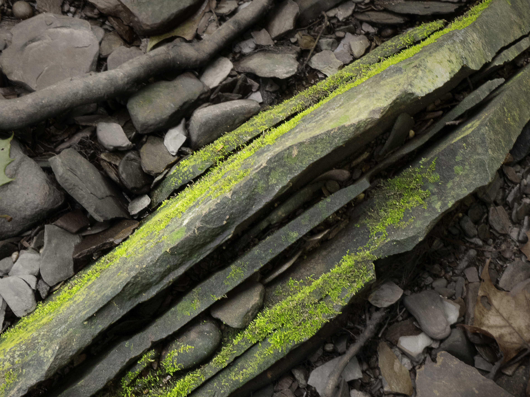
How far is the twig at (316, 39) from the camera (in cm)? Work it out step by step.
Edges: (327, 16), (304, 70)
True size: about 7.0 cm
Apparent size = sqrt((327 - 304)^2 + (70 - 16)^2) = 59 px
Focal length: about 1290 px
Distance = focal length * true size / apparent size = 1290 * 7.0 / 59 = 153.1 cm
